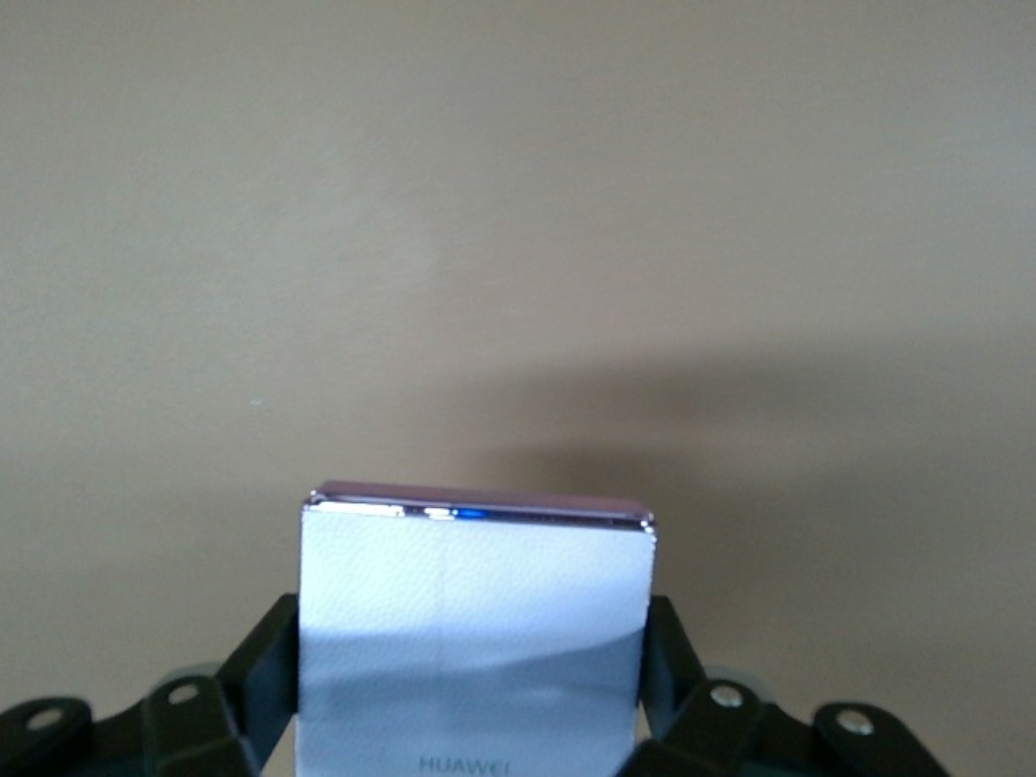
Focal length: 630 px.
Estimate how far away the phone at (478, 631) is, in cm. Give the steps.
Real span ≈ 7.2 cm
Edges: (300, 628), (642, 635)
Span in pixels = √((642 - 300)² + (635 - 628)²) = 342 px
Distance from the camera = focal length × real span / span in pixels = 630 × 7.2 / 342 = 13.3 cm
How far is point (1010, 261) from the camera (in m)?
0.251
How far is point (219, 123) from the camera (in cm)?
24.7
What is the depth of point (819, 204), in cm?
24.9
